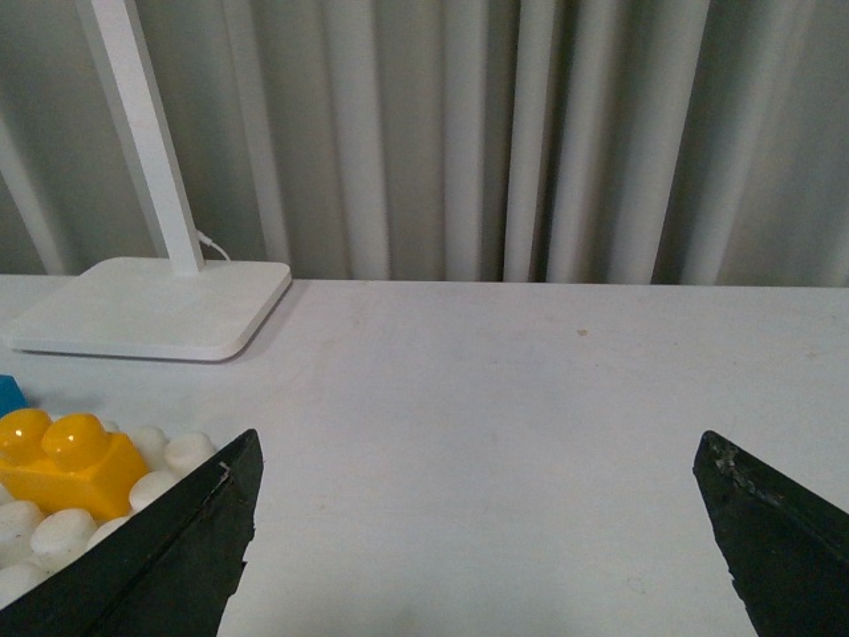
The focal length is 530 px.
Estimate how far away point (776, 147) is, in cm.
49.0
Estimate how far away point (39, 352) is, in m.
0.44
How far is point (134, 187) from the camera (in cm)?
56.8
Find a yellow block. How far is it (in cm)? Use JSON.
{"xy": [66, 463], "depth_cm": 24.1}
